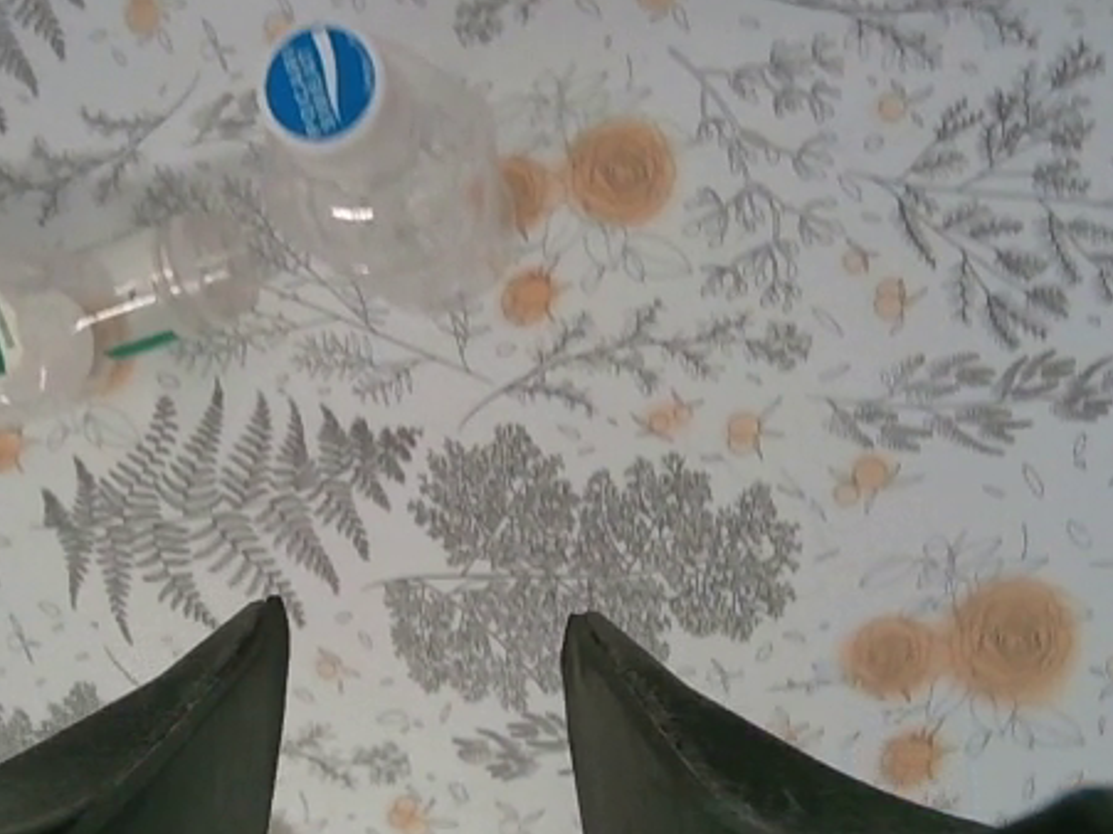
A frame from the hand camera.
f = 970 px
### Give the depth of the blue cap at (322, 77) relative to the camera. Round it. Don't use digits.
twenty-one centimetres

